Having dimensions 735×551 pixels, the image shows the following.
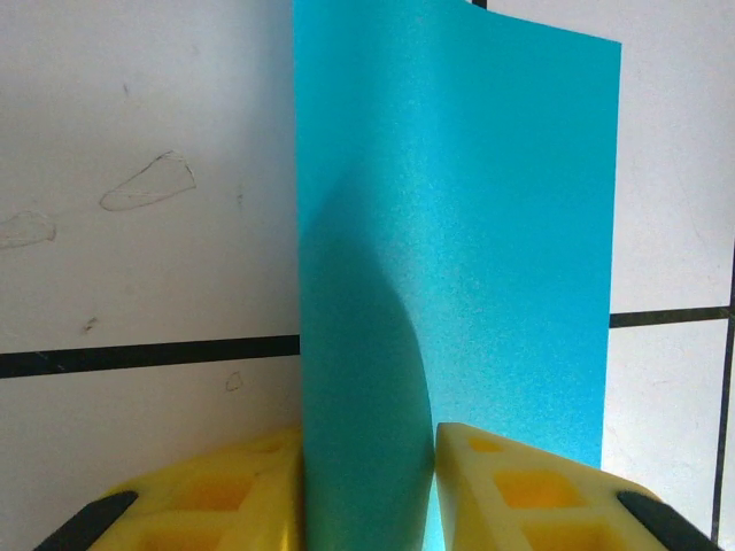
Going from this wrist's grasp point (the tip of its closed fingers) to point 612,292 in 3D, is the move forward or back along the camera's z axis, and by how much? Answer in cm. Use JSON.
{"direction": "forward", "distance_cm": 2.7}

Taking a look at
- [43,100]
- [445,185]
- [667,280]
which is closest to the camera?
[43,100]

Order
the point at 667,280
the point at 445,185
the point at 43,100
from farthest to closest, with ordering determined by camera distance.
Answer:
1. the point at 667,280
2. the point at 445,185
3. the point at 43,100

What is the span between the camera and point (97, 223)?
0.074 m

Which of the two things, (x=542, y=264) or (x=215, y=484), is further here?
(x=542, y=264)

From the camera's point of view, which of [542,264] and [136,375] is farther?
[542,264]

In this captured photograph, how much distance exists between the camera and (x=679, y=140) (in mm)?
126

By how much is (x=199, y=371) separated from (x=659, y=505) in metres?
0.075

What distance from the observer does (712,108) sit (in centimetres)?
13.0

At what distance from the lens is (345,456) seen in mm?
77

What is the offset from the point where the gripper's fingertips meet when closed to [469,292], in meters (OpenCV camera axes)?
(0.022, -0.031, 0.008)

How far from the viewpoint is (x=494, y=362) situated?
0.347 feet

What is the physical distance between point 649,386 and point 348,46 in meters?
0.123

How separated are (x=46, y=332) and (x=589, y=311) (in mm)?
118

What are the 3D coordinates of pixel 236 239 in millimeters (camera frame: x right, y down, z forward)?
(-24, -7, 83)

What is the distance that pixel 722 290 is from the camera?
13.9cm

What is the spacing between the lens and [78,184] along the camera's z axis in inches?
2.85

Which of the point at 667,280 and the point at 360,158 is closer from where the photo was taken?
the point at 360,158

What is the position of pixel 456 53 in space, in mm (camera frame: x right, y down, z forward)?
(19, -47, 95)

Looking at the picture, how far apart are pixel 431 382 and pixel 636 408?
0.071 m

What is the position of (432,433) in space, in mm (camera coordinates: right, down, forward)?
(14, 32, 92)

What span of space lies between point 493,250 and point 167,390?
0.073 metres

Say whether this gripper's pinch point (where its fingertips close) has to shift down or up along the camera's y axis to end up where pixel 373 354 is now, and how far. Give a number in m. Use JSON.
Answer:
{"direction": "up", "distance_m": 0.021}

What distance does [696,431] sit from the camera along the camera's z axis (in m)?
0.140

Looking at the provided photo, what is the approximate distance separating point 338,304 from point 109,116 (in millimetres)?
48

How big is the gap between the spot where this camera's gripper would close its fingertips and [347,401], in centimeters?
2.3

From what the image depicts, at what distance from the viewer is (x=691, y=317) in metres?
0.135
